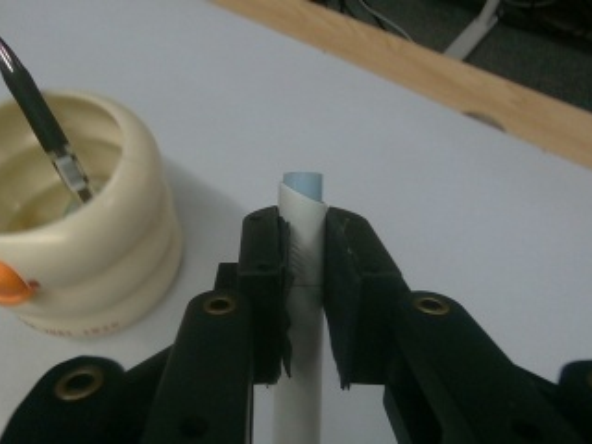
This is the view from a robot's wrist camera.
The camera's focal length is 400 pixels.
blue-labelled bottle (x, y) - not in this picture
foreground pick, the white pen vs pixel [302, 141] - the white pen
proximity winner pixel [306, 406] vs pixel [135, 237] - pixel [306, 406]
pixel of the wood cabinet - no wood cabinet visible
